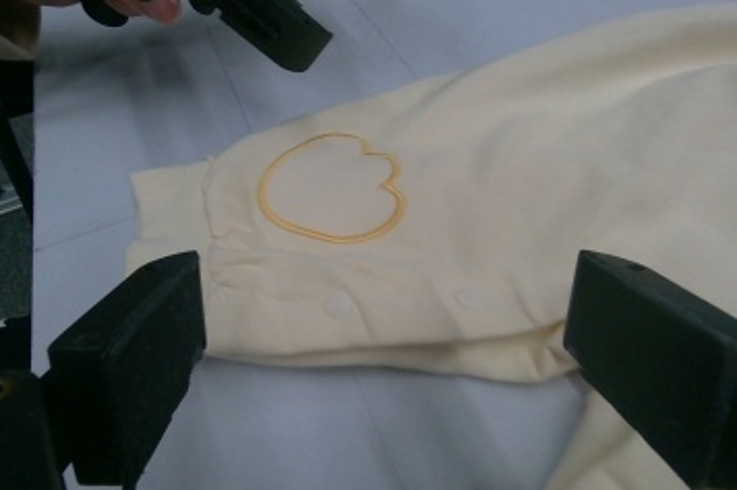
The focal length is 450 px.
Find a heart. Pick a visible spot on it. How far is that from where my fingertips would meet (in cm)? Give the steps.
Where the fingertips would meet: pixel (378, 273), depth: about 11.2 cm
Heart: pixel (332, 238), depth: about 16.4 cm
Ahead = object depth - fingertip depth = 16.4 - 11.2 = 5.2 cm
Right of the fingertips: about -1.3 cm
Down from the fingertips: about -1.0 cm
Straight-line distance = sqrt(ahead^2 + right^2 + down^2) = sqrt(5.2^2 + (-1.3)^2 + (-1.0)^2) = 5.5 cm
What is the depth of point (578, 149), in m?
0.185
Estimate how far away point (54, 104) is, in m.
0.247
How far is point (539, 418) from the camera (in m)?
0.142
